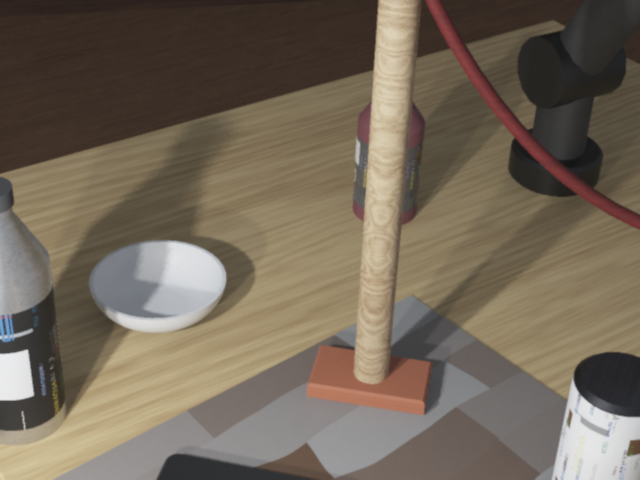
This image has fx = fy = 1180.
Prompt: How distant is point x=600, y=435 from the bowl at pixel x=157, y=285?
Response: 0.446 m

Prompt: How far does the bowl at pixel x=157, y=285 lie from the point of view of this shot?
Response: 1.076 m

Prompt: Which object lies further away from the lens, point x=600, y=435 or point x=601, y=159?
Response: Point x=601, y=159

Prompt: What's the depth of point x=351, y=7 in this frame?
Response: 3.185 m

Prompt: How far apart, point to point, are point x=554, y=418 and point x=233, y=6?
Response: 2.377 m

